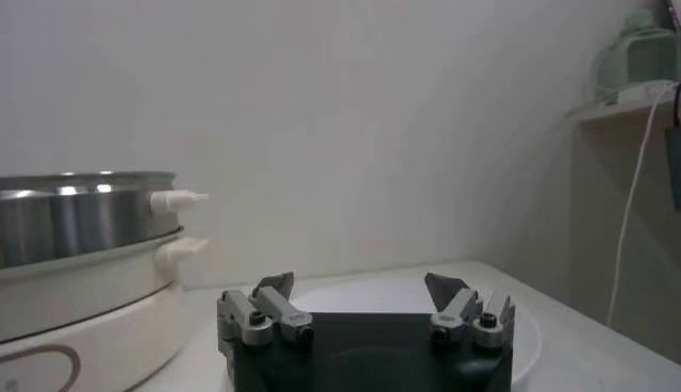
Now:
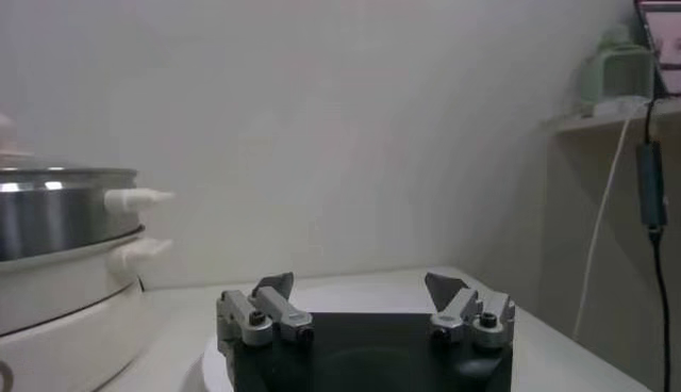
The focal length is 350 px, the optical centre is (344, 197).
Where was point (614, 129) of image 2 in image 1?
[641, 114]
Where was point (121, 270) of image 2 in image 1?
[167, 265]
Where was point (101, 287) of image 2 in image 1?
[149, 281]
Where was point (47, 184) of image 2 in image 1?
[98, 187]
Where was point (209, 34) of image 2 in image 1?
[232, 43]
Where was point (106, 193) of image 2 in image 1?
[152, 194]
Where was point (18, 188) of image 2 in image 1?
[75, 191]
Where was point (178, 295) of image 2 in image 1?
[211, 295]
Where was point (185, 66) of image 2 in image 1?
[211, 75]
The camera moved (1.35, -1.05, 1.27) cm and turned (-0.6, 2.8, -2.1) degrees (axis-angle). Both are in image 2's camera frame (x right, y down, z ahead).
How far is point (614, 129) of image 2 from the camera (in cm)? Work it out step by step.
Match in image 1: (641, 114)
Lens distortion: small
Without the rotation = (641, 114) rotated by (0.6, -2.8, 2.1) degrees = (616, 124)
Disparity in y = 124 − 129 = -5 px, too small to triangulate
Estimated depth ≈ 64.8 cm
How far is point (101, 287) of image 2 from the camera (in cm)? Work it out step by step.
Match in image 1: (149, 281)
Lens distortion: small
Without the rotation = (149, 281) rotated by (0.6, -2.8, 2.1) degrees = (123, 272)
Disparity in x = 123 − 101 = 22 px
Pixels from centre = 123 − 344 = -221 px
Depth = (focal length × move right − pixels from centre × move ahead) ÷ disparity = (350 × 1.35 − (-221) × 1.27) ÷ 22 = (472.5 − (-280.67)) ÷ 22 = 753.17 ÷ 22 = 34.2 cm
